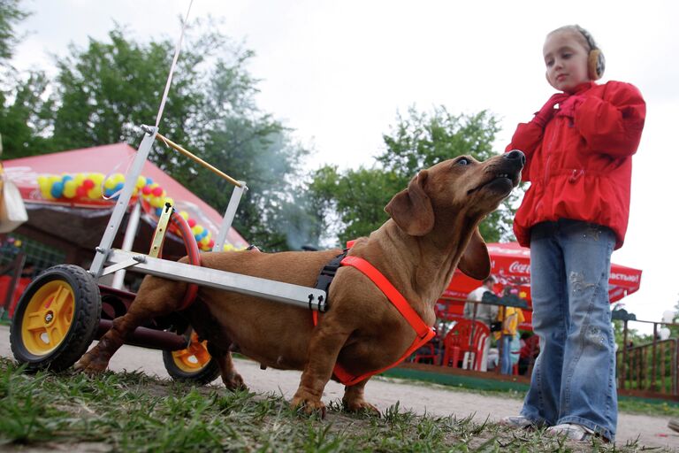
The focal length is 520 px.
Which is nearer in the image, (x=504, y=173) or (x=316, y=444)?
(x=316, y=444)

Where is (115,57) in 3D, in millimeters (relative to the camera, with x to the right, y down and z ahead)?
(-8919, -6702, 20531)

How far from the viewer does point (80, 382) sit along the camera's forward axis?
6.27 feet

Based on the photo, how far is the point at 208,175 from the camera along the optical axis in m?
19.8

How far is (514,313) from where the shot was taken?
860 cm

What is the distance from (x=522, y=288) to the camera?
10289 mm

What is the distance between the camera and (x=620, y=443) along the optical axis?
2.80m

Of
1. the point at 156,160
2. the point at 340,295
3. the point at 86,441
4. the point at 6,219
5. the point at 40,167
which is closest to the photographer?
the point at 86,441

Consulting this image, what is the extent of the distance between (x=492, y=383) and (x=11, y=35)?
18671 mm

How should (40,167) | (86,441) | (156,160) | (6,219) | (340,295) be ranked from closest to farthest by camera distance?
(86,441)
(340,295)
(6,219)
(40,167)
(156,160)

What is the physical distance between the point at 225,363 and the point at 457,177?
1.70 m

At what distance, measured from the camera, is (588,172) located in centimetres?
267

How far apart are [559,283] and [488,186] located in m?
0.81

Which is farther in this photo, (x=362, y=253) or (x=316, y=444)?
(x=362, y=253)

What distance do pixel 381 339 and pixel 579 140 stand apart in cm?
152

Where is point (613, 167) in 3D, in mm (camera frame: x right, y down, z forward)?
(1417, -304, 2672)

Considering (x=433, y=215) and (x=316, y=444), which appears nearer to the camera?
(x=316, y=444)

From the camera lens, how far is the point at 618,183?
8.77 feet

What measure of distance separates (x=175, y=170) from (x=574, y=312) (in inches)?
724

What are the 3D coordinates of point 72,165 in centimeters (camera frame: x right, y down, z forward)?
(-497, -114, 959)

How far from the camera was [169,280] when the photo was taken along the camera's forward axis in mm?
2656

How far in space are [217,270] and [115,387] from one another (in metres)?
0.67

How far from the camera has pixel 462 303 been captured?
11.0m
